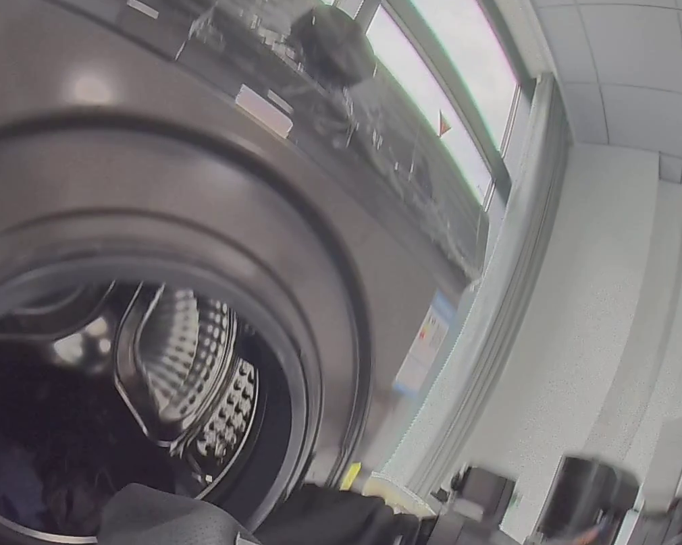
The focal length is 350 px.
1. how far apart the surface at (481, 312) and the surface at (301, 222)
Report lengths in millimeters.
About 1882 mm.
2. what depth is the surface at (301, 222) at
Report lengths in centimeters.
About 24.5 cm.
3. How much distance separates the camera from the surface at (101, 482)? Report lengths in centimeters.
About 27.1 cm.
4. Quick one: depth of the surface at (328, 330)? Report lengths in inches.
About 11.2 in.
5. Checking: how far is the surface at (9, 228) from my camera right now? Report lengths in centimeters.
About 12.4 cm.
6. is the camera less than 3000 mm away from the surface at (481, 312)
Yep.
